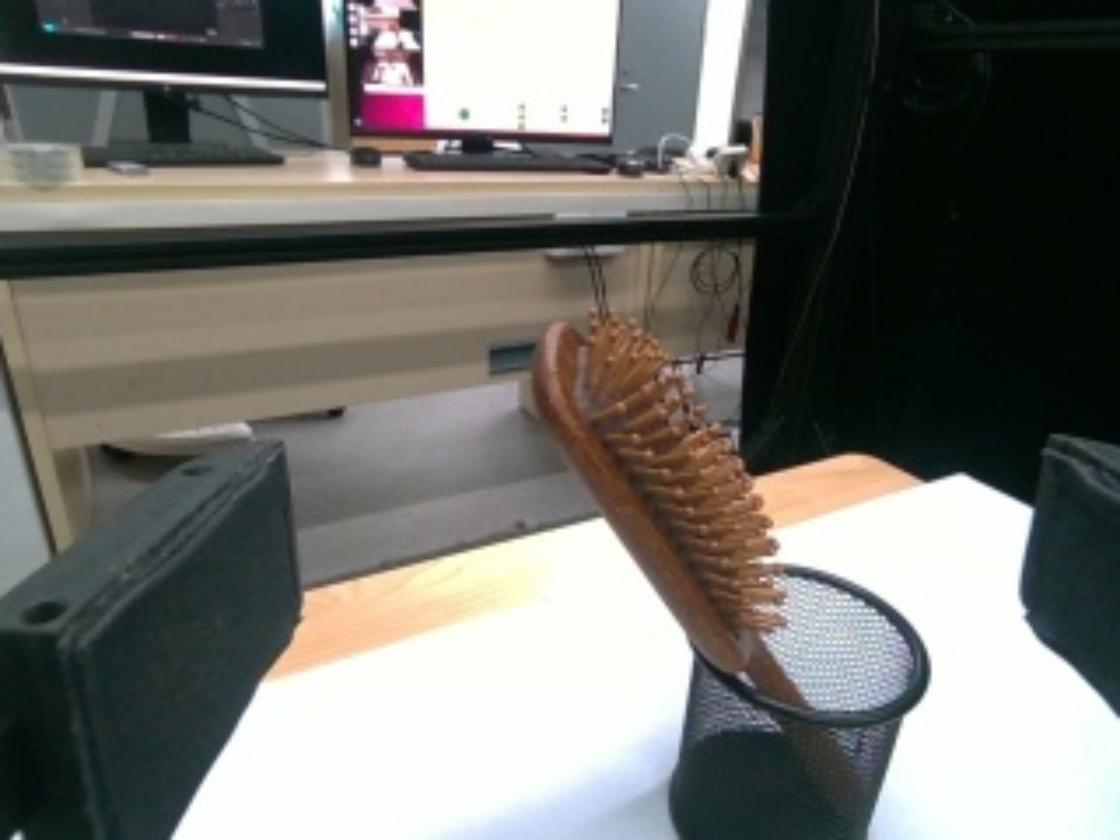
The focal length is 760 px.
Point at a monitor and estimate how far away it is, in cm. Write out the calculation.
Pixel: (470, 71)
Endpoints: (348, 77), (614, 77)
Size in pixels = 614 - 348 = 266 px
Actual size ≈ 59.8 cm
Depth = focal length * actual size / size in pixels = 760 * 59.8 / 266 = 170.9 cm
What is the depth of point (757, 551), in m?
0.248
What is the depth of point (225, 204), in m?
1.182
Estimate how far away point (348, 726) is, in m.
0.361
